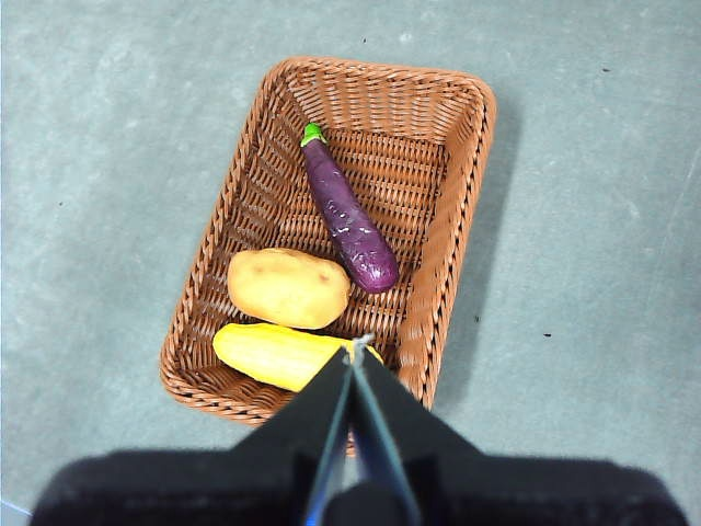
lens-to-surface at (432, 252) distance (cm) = 38
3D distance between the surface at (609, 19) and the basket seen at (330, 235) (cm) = 33
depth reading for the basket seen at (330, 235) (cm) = 38
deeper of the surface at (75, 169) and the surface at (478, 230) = surface at (75, 169)
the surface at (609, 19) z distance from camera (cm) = 45
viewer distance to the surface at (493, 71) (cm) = 46
